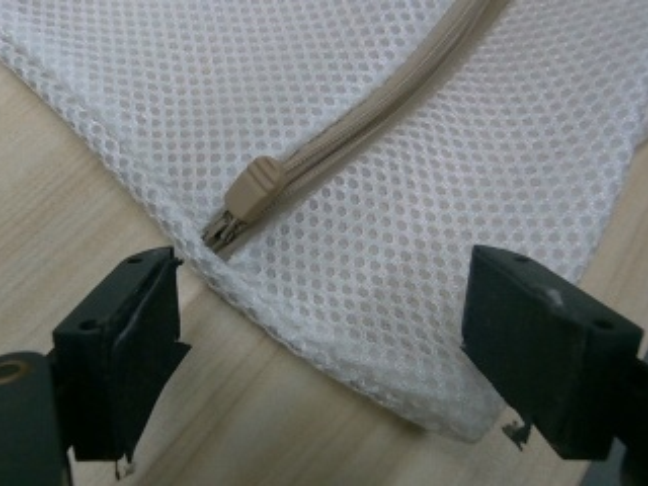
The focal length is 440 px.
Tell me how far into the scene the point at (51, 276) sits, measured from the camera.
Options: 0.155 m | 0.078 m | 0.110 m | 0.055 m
0.110 m
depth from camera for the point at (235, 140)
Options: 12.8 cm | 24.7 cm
12.8 cm
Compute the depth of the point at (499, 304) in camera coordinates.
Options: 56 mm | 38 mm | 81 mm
81 mm
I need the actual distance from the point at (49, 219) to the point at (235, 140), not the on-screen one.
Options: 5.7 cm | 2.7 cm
5.7 cm
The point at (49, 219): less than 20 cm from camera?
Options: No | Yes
Yes
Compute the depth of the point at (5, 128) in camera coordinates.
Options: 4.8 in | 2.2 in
4.8 in
